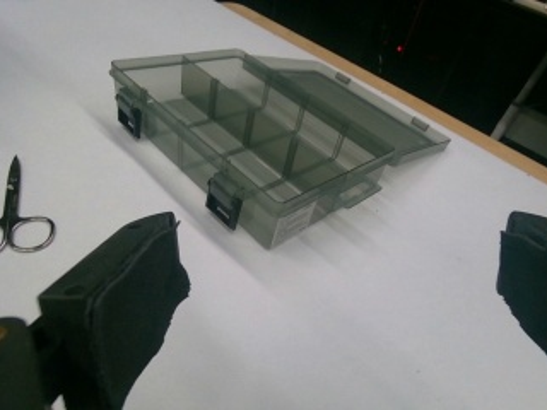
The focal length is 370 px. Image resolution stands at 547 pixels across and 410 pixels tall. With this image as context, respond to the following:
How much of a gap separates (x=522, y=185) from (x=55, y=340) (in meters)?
0.433

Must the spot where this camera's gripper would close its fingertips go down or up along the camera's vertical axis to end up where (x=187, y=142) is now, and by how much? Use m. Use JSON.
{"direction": "up", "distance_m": 0.049}

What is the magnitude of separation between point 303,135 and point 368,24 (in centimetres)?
147.4

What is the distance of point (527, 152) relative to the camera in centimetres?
152.1

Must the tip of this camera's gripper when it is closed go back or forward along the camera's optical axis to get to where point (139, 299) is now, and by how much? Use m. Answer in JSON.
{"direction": "back", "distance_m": 0.037}

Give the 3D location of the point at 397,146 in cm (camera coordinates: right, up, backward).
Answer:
(12.7, 6.0, -37.0)

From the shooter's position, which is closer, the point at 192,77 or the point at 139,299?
the point at 139,299

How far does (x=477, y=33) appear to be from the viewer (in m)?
1.410

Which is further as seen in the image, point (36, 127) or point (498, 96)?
point (498, 96)

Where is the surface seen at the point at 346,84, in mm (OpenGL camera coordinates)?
(91, 151, -458)

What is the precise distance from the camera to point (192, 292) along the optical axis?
20.6 cm

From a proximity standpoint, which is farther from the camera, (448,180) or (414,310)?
(448,180)

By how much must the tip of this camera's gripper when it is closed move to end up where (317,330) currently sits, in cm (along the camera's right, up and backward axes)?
(0.6, -6.3, -9.3)

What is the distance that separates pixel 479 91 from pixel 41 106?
64.94 inches

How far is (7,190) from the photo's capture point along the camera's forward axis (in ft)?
0.770

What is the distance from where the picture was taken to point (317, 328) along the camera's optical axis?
0.205 meters

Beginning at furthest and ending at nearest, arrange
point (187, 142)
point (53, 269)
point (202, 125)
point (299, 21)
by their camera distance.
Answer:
point (299, 21)
point (202, 125)
point (187, 142)
point (53, 269)

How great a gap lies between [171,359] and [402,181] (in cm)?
24.3

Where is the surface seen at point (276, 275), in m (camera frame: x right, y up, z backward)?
(0.002, -0.043, -0.226)

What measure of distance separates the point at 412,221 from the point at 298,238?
4.05 inches

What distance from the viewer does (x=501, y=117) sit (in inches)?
58.79

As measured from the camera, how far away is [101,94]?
339 millimetres

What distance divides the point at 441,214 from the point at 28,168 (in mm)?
308

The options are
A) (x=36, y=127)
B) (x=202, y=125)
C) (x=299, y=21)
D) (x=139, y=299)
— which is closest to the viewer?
(x=139, y=299)

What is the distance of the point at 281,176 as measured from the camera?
295mm

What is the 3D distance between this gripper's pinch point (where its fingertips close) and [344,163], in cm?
22.2

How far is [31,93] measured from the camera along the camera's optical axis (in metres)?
0.319
